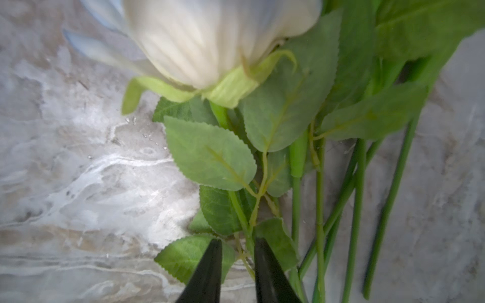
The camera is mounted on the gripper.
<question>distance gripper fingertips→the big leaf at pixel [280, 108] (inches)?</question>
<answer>The big leaf at pixel [280, 108] is 3in away.</answer>
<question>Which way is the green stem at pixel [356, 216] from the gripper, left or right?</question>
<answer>My answer: right.</answer>
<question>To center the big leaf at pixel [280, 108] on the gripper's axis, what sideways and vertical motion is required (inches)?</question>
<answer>Move the gripper 1in to the right and 3in up.</answer>
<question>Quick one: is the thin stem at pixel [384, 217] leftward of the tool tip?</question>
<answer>Nope</answer>
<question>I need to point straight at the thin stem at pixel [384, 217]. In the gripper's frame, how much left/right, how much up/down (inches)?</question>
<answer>It's 5in to the right and 1in down.</answer>
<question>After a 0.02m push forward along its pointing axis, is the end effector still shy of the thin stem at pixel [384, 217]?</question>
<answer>Yep</answer>
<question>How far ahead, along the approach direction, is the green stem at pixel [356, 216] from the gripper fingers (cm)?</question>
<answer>Estimated 4cm.</answer>
